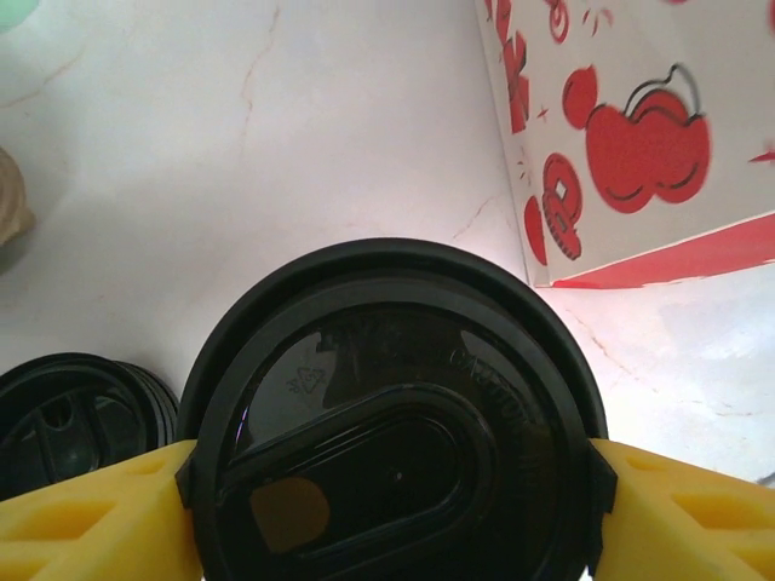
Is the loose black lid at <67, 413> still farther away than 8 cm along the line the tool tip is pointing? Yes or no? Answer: Yes.
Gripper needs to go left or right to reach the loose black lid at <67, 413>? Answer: Left.
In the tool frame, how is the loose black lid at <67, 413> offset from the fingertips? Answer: 15.6 cm left / 7.9 cm down / 10.7 cm forward.
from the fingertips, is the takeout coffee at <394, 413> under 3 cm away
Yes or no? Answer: Yes.
